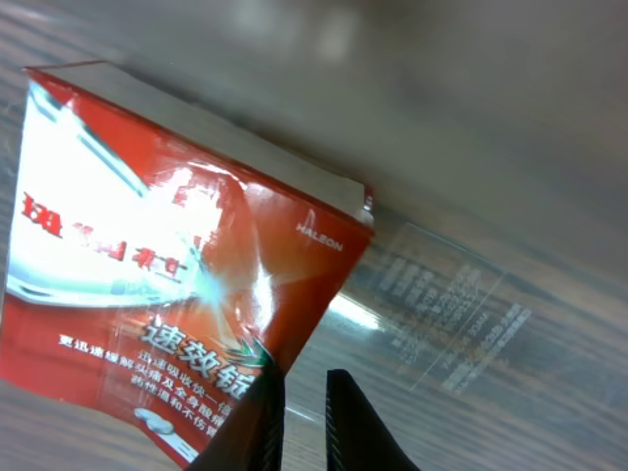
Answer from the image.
**What distance separates pixel 399,47 from the camera?
A: 2.4 in
B: 6.1 in
C: 3.8 in**
C

**Which is nearest the camera out of pixel 233,259 and pixel 602,196?
A: pixel 602,196
B: pixel 233,259**
B

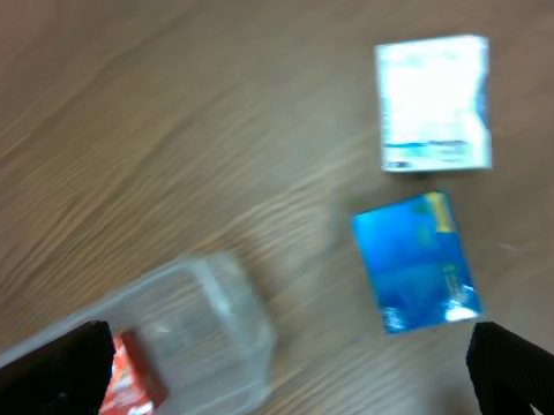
**What distance separates pixel 177,299 from the camera?
A: 6.9 in
B: 16.0 in
C: 10.5 in**
B

**Which is nearest the camera out of pixel 21,89 and pixel 254,45?
A: pixel 21,89
B: pixel 254,45**
B

